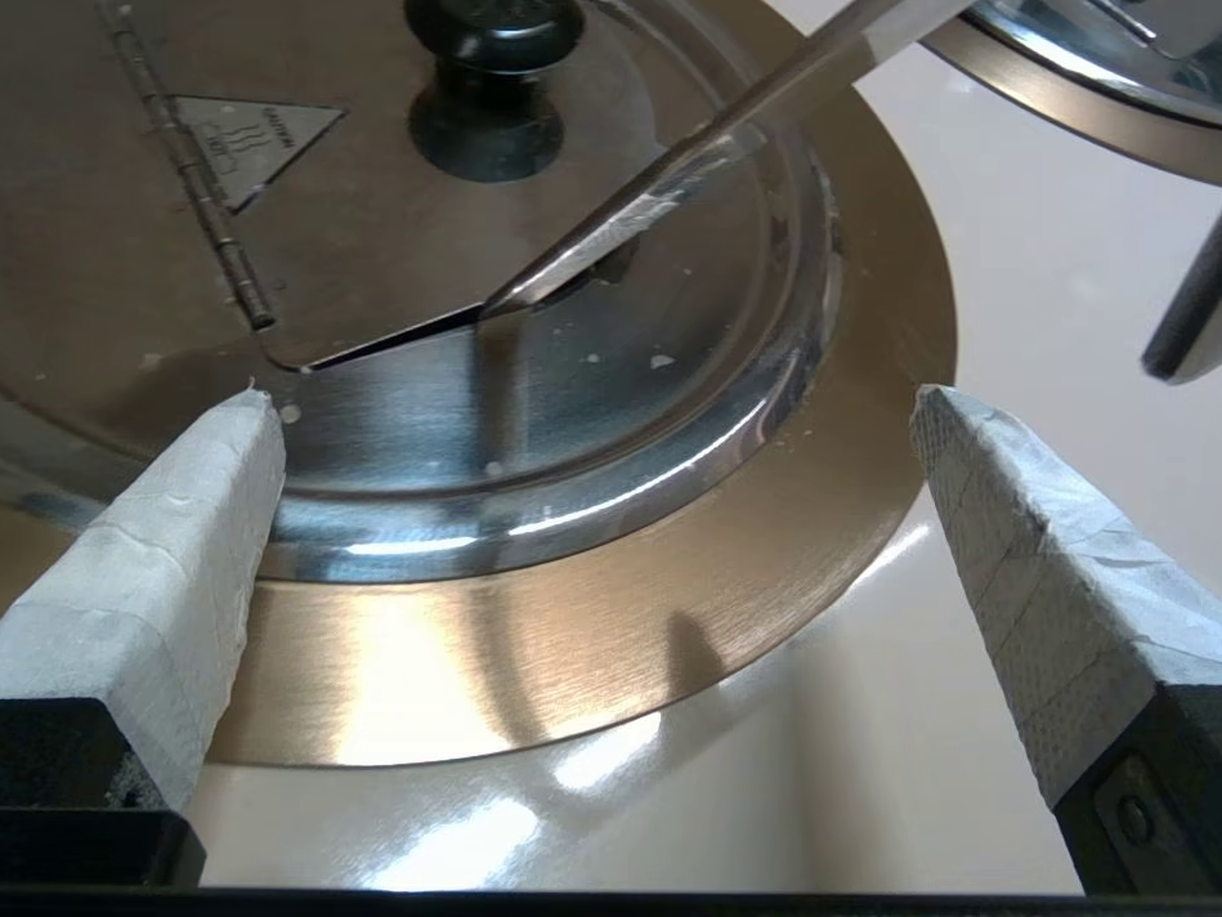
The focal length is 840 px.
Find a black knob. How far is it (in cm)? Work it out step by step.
Pixel: (506, 32)
Edge pixels: (413, 32), (582, 32)
Apparent size = 582 - 413 = 169 px
Actual size ~ 3.9 cm
Depth = focal length * actual size / apparent size = 840 * 3.9 / 169 = 19.4 cm
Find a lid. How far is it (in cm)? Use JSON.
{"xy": [134, 193], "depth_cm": 17.8}
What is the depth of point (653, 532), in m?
0.160
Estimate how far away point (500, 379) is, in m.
0.171
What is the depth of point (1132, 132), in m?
0.285
